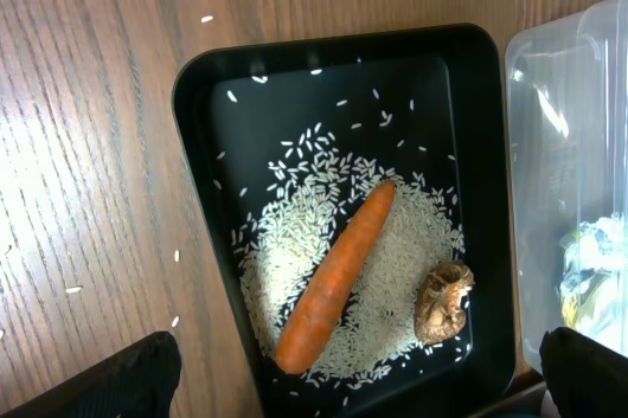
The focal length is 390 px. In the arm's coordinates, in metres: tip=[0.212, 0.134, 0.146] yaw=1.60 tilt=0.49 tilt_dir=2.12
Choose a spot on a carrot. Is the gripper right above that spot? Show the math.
Carrot: pixel (307, 330)
Going straight down, the gripper lands at: (252, 219)
Error right in the picture ≈ 0.025 m
Error up in the picture ≈ -0.067 m
Picture right, in the arm's axes = (cos(yaw), sin(yaw)) = (cos(1.60), sin(1.60)) = (-0.029, 1.000)
Picture up, in the arm's axes = (-sin(yaw), cos(yaw)) = (-1.000, -0.029)
Move = error right × picture right + error up × picture up = 0.025 × (-0.029, 1.000) + (-0.067) × (-1.000, -0.029) = (0.066, 0.027) m
Goal = tip + move = (0.212, 0.134) + (0.066, 0.027) = (0.278, 0.161) m
Distance to move = √(0.066² + 0.027²) = 0.071 m
Lined up (within 0.02 m)? 0.071 ≥ 0.02, so no
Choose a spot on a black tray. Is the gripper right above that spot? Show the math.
Black tray: pixel (431, 65)
Going straight down, the gripper lands at: (252, 219)
Error right in the picture ≈ 0.121 m
Error up in the picture ≈ 0.096 m
Picture right, in the arm's axes = (cos(yaw), sin(yaw)) = (cos(1.60), sin(1.60)) = (-0.029, 1.000)
Picture up, in the arm's axes = (-sin(yaw), cos(yaw)) = (-1.000, -0.029)
Move = error right × picture right + error up × picture up = 0.121 × (-0.029, 1.000) + 0.096 × (-1.000, -0.029) = (-0.100, 0.118) m
Goal = tip + move = (0.212, 0.134) + (-0.100, 0.118) = (0.112, 0.252) m
Distance to move = √((-0.100)² + 0.118²) = 0.155 m
Lined up (within 0.02 m)? 0.155 ≥ 0.02, so no
